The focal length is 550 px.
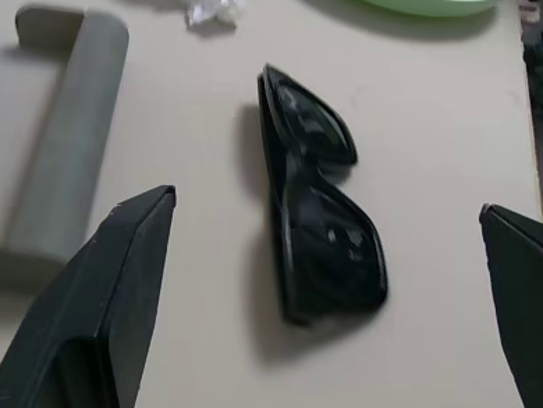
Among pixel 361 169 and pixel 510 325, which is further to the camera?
pixel 361 169

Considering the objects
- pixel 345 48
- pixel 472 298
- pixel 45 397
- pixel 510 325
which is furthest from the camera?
pixel 345 48

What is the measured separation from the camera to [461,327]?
9.50 inches

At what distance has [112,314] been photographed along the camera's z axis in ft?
0.277

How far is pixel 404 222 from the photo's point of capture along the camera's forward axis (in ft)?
0.907

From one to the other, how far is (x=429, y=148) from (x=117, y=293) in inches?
10.37

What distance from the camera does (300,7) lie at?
40.0 cm

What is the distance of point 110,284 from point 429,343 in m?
0.178

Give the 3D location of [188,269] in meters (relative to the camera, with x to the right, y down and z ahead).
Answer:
(-0.035, 0.028, 0.234)

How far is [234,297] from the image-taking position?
0.752 ft

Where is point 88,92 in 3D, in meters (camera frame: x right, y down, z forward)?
(-0.085, -0.052, 0.255)

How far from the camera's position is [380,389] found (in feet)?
0.706

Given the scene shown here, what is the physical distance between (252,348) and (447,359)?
8.2 cm

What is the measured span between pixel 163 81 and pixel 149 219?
221 millimetres

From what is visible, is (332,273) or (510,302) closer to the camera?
(510,302)

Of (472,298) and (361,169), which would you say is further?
(361,169)

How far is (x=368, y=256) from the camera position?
24.6 cm

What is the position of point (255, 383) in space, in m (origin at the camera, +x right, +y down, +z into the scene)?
(-0.006, 0.067, 0.207)

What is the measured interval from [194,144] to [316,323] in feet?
0.387

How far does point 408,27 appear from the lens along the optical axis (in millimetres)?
412

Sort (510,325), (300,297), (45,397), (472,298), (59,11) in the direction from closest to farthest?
(45,397) → (510,325) → (300,297) → (472,298) → (59,11)

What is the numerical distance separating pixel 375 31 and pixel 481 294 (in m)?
0.221

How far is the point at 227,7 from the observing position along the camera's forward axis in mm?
364
